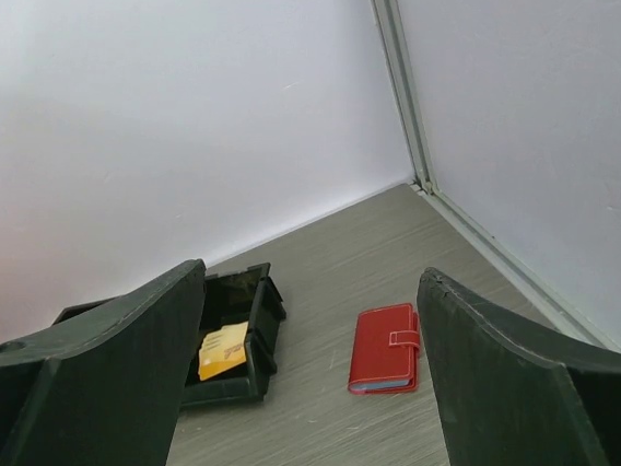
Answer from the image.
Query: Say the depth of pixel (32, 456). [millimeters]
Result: 66
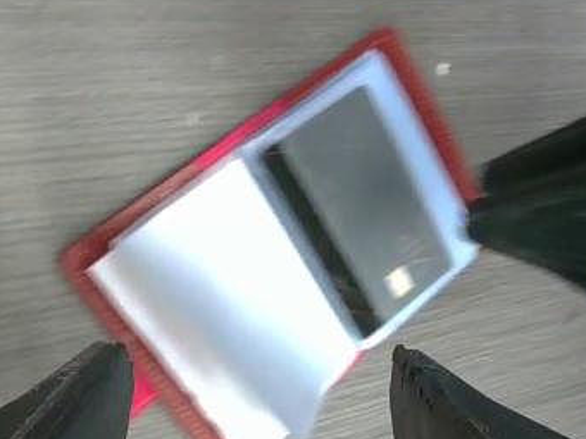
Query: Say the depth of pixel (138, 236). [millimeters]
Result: 233
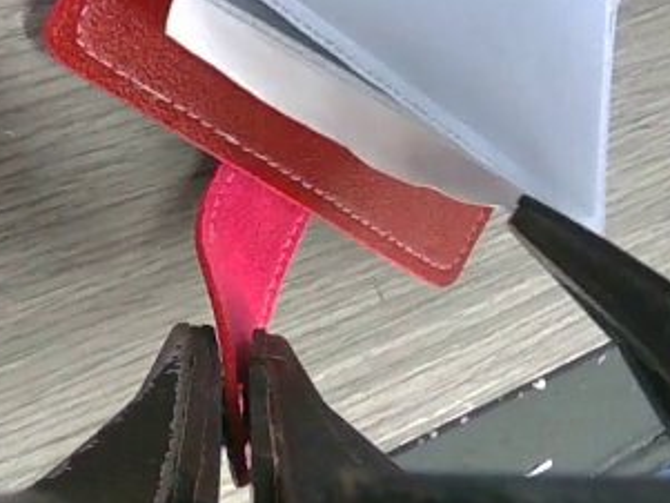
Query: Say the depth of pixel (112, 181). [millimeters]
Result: 149
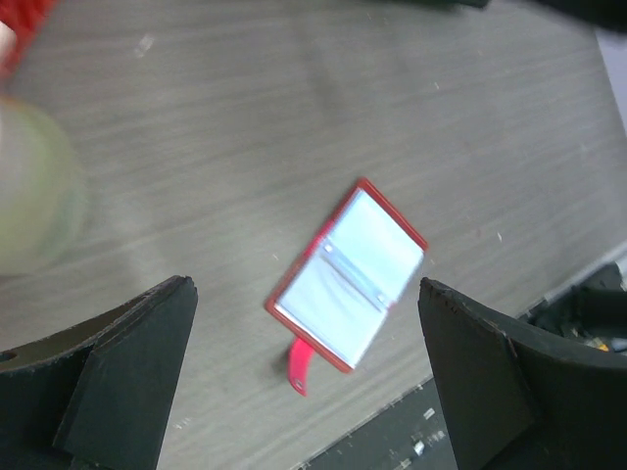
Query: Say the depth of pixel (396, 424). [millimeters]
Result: 372
